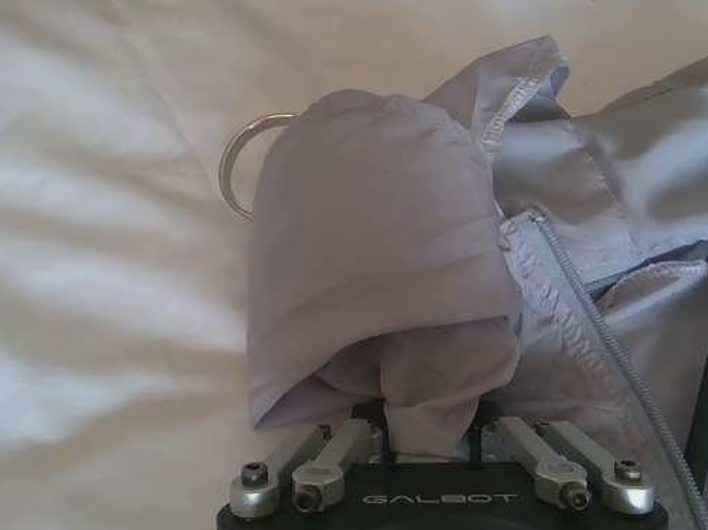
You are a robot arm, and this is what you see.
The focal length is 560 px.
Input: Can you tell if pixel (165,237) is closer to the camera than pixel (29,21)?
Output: Yes
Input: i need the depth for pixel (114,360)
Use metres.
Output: 0.220 meters
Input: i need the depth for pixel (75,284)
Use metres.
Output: 0.240 meters
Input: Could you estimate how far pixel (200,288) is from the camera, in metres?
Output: 0.237 meters
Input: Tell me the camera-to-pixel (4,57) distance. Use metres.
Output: 0.315 meters
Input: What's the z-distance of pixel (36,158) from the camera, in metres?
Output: 0.277 meters
